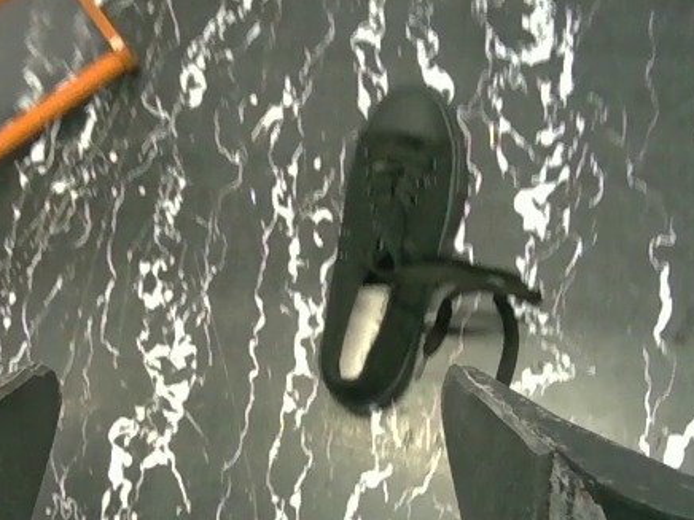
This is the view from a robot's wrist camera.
I need the distance between the fingertips and the shoe.
Answer:
38.3 centimetres
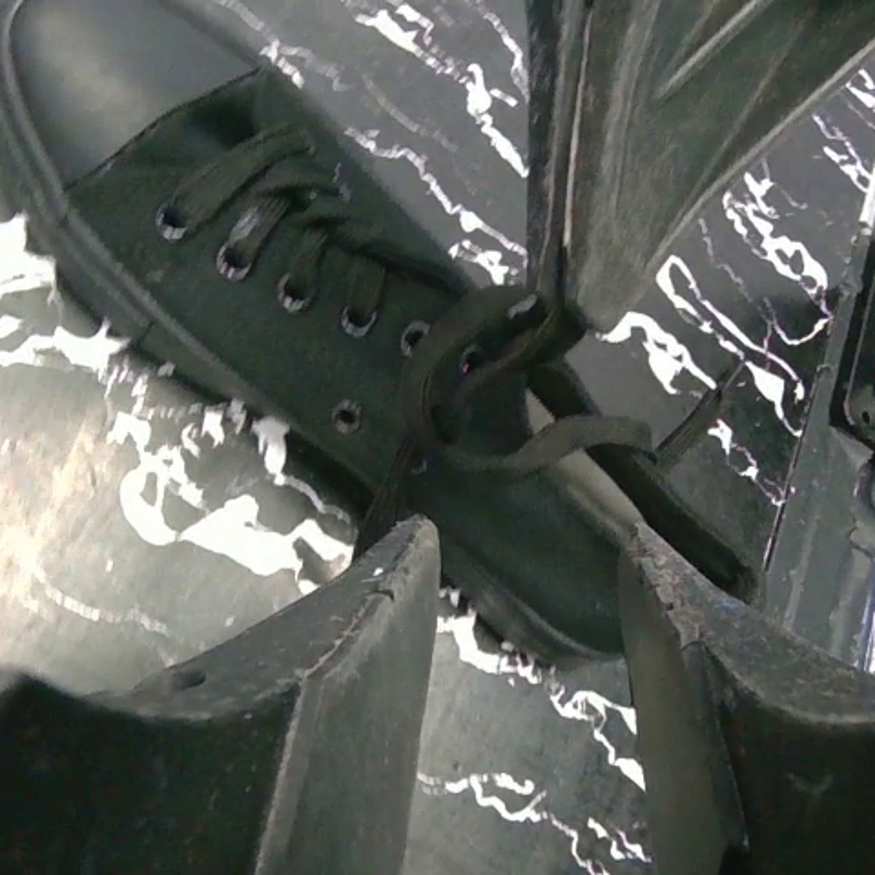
I need the distance between the fingertips and the shoe at pixel (226, 237).
Answer:
11.1 centimetres
